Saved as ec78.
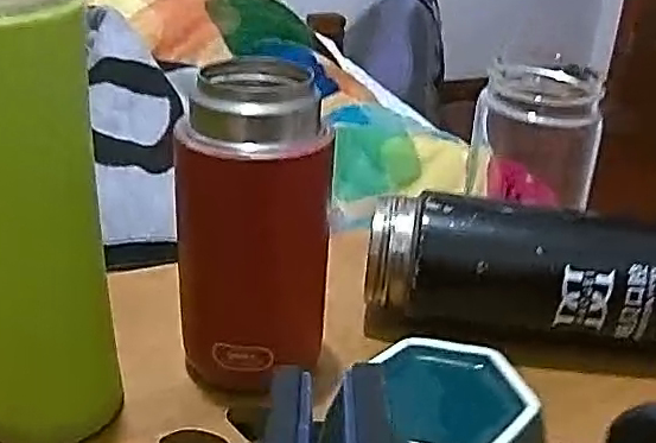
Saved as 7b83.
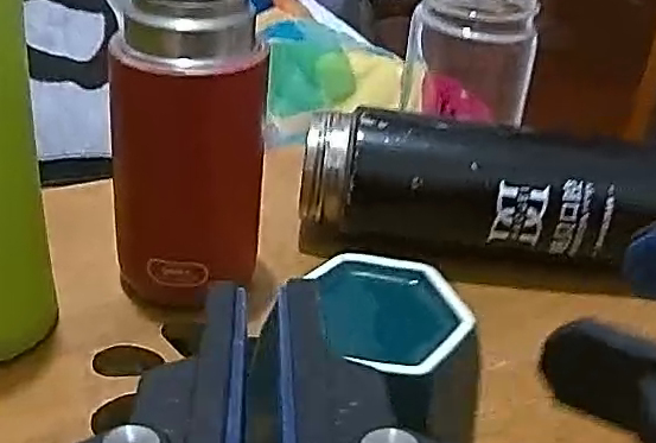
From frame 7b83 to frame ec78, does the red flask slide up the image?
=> no
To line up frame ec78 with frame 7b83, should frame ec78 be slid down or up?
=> up
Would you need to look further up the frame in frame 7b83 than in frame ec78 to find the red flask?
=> yes
